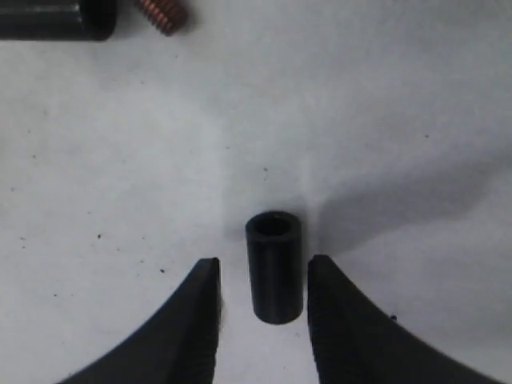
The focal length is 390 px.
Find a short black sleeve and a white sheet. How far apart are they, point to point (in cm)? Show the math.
Short black sleeve: pixel (277, 276), depth ≈ 12.4 cm
White sheet: pixel (383, 120), depth ≈ 11.4 cm
Offset in the image plane ≈ 5.7 cm
Depth offset = 12.4 - 11.4 = 1.0 cm
Straight-line distance = √(offset in the image plane² + depth offset²) = √(5.7² + 1.0²) = 5.8 cm
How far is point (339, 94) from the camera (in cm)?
11.3
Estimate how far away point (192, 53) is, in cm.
11.6
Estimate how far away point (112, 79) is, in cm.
12.4
